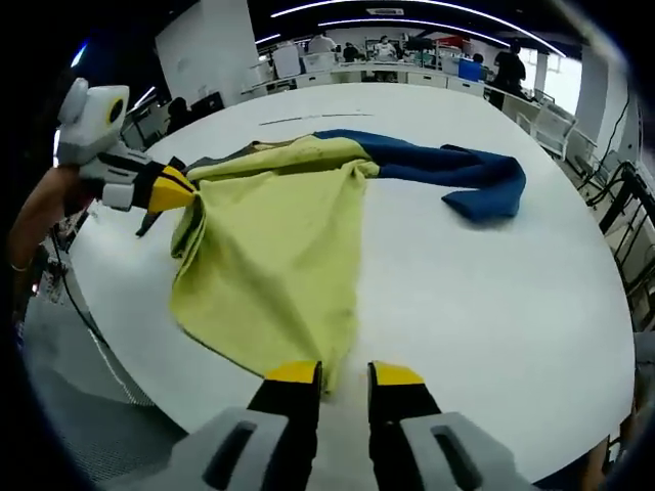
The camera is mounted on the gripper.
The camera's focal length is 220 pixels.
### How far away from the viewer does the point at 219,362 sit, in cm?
12.9 cm

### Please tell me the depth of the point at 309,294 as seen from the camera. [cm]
14.7 cm

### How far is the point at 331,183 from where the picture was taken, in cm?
22.8 cm

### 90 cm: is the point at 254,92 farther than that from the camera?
Yes

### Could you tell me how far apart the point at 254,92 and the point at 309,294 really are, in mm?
3020 mm

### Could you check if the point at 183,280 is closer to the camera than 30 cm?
Yes

